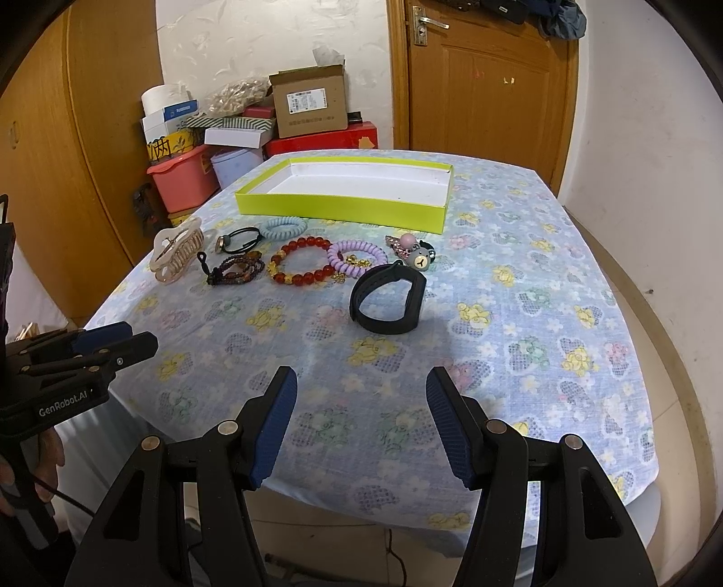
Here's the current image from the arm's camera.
* **the point at (147, 280)-the point at (310, 187) closer to camera:** point at (147, 280)
* **3D dist the point at (235, 268) to the point at (551, 122) (m):** 1.446
* **depth reading for the point at (377, 160) (m):** 0.391
* **real distance the point at (377, 160) to the point at (267, 172) (m):** 0.174
* **line length the point at (384, 201) to the point at (147, 280) (m):** 0.301
* **the point at (267, 172) depth (m):** 0.392
* **depth reading for the point at (235, 268) (m):** 0.264
* **depth of the point at (384, 201) (m):** 0.278
